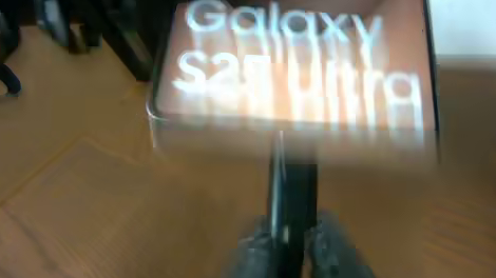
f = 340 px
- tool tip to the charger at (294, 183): 1.9 centimeters
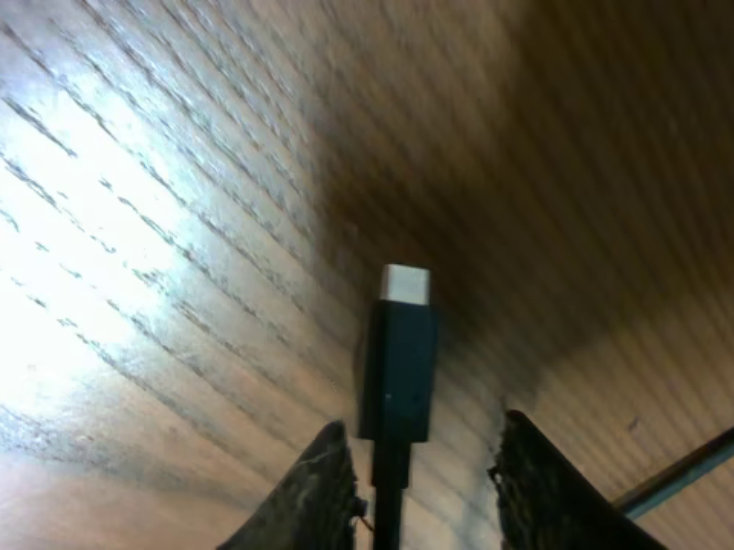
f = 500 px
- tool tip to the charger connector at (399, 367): 2.0 centimeters
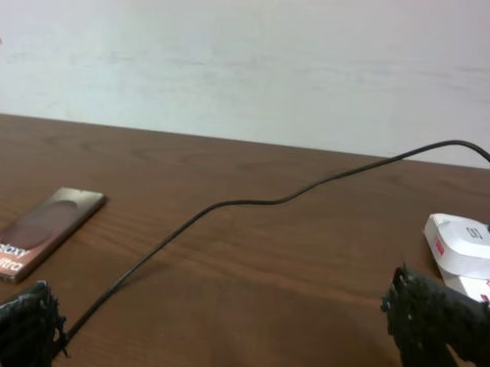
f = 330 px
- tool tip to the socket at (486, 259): 30.1 centimeters
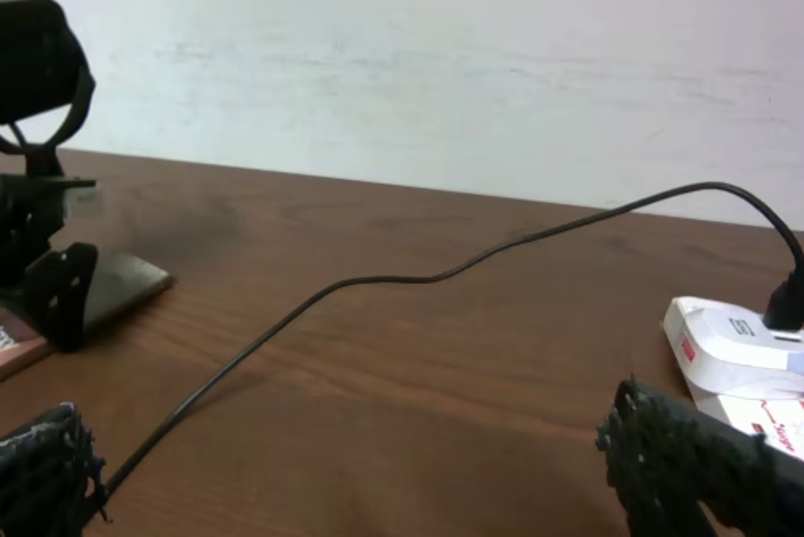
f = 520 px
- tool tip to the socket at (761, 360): 30.1 centimeters
